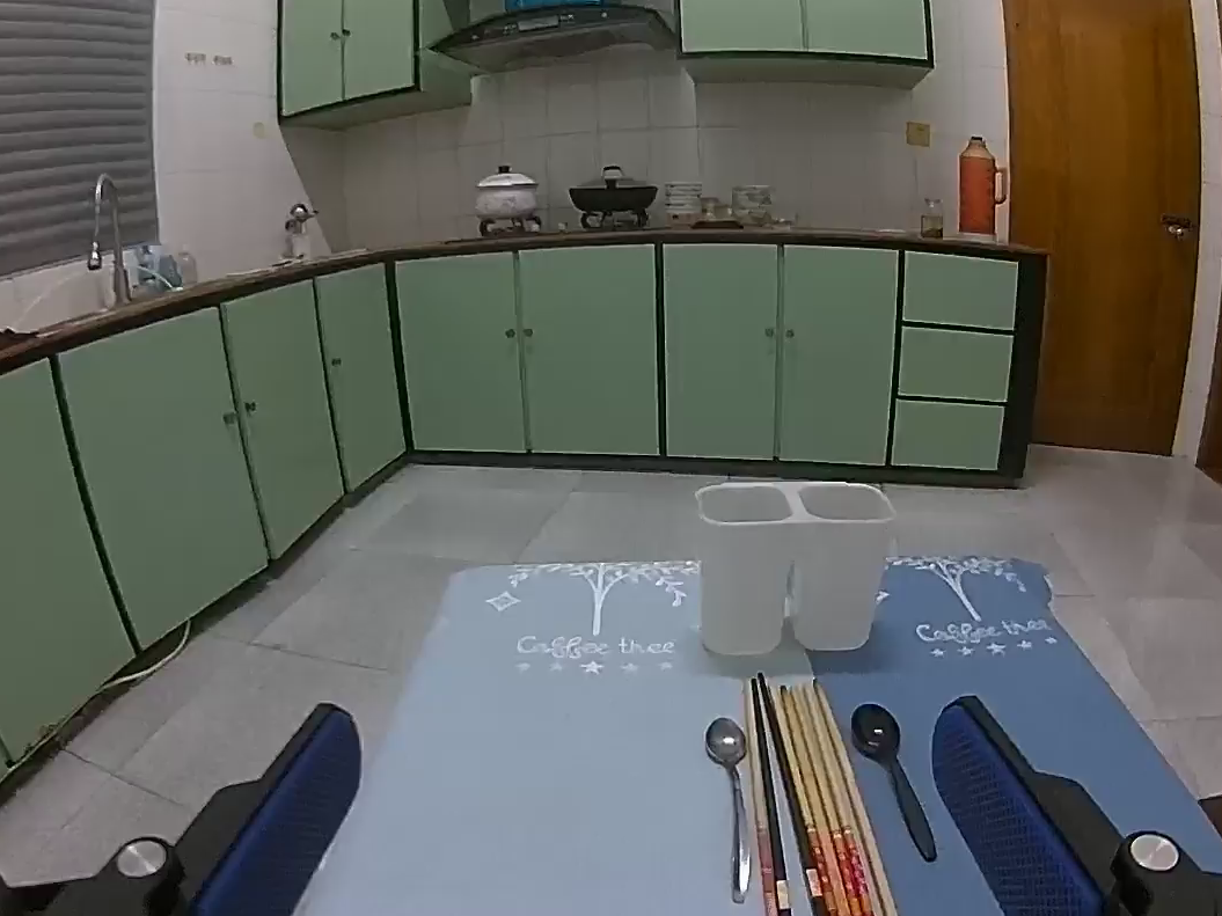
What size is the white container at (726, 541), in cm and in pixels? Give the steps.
Actual size ≈ 14.0 cm
Opposite edges: (745, 483), (745, 654)
Size in pixels = 654 - 483 = 171 px
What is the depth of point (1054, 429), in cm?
254.1
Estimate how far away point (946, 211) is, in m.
2.31
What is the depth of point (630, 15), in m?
1.85
